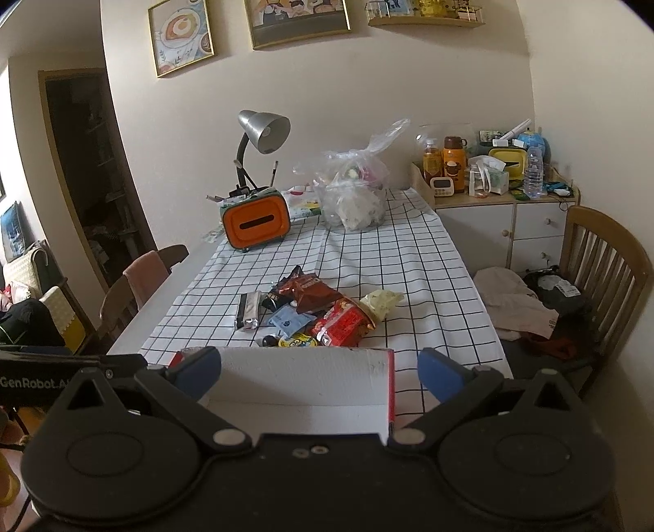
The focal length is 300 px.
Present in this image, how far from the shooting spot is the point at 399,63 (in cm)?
91.2

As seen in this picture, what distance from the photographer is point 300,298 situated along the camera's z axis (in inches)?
20.71

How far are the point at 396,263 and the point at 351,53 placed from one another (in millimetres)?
843

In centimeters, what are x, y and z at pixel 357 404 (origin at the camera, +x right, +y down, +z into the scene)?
(4.8, 16.5, 37.3)

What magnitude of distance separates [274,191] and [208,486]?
34.73 inches

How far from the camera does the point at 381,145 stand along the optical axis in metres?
0.765

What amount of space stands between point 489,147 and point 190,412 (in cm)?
121.9

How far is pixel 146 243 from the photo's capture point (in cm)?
274.1

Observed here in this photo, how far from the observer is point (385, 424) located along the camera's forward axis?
34.5 cm

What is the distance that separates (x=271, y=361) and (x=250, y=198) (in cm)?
57.5

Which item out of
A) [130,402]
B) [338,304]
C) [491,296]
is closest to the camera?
[130,402]

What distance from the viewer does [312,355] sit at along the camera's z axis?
0.341 metres

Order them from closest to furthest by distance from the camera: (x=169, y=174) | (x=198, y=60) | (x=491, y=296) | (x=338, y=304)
1. (x=338, y=304)
2. (x=491, y=296)
3. (x=198, y=60)
4. (x=169, y=174)

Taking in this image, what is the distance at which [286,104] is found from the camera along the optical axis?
1.038m

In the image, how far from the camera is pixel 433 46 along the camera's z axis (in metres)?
0.853

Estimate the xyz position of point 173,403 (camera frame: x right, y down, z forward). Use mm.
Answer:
(-37, 31, 65)

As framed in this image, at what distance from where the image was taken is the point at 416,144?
3.408 feet

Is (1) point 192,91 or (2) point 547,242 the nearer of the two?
(2) point 547,242

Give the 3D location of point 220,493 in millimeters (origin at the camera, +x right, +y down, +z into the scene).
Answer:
(-17, 37, 41)

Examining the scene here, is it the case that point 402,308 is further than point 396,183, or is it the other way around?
point 396,183

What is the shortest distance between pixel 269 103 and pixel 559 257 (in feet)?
4.155

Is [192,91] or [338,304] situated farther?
[192,91]

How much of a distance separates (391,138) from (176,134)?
929mm
